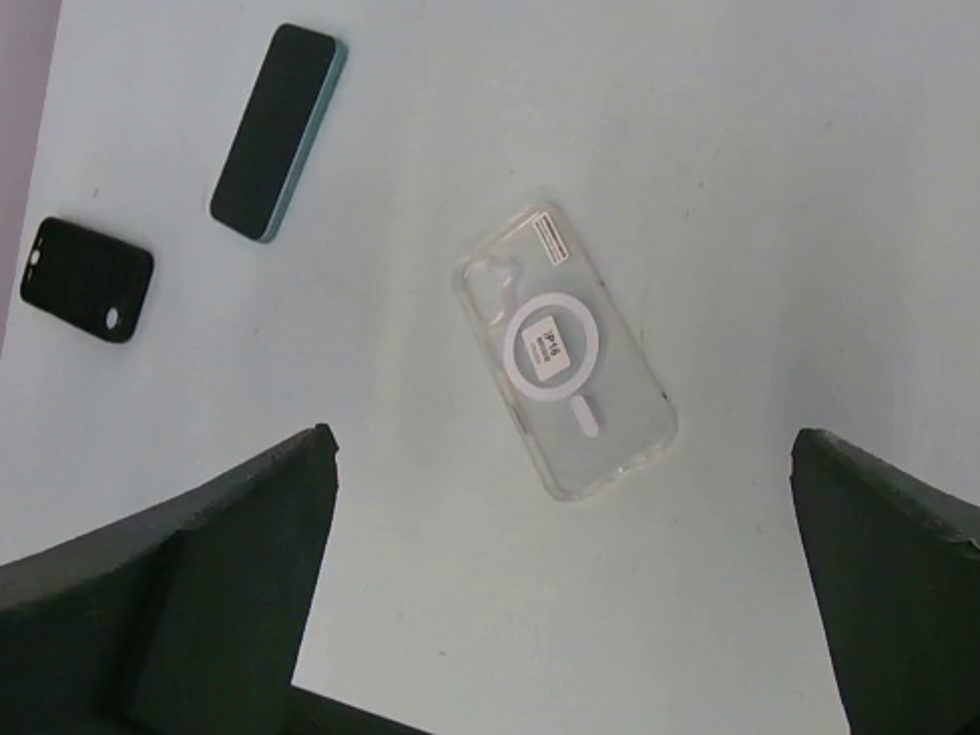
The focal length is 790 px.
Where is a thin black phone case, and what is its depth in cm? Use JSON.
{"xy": [85, 276], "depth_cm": 62.1}
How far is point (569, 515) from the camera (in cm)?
39.8
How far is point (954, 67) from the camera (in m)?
0.338
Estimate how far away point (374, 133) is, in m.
0.497
